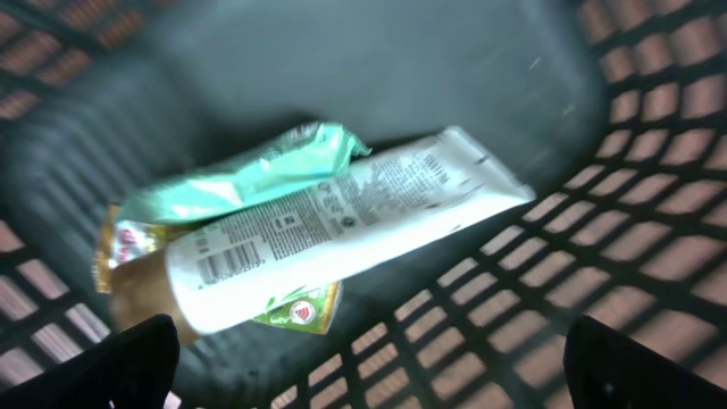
camera depth of pixel (x=178, y=85) - 9 inches
distance pixel (x=243, y=85) to pixel (x=483, y=353) - 8 inches
farther object (pixel (x=243, y=85) | pixel (x=483, y=353)) - pixel (x=243, y=85)
pixel (x=357, y=32) or pixel (x=232, y=169) nearer camera - pixel (x=232, y=169)
depth of pixel (x=357, y=203) - 8 inches
estimated 3D distance, pixel (x=357, y=203) to pixel (x=106, y=312) - 7 inches
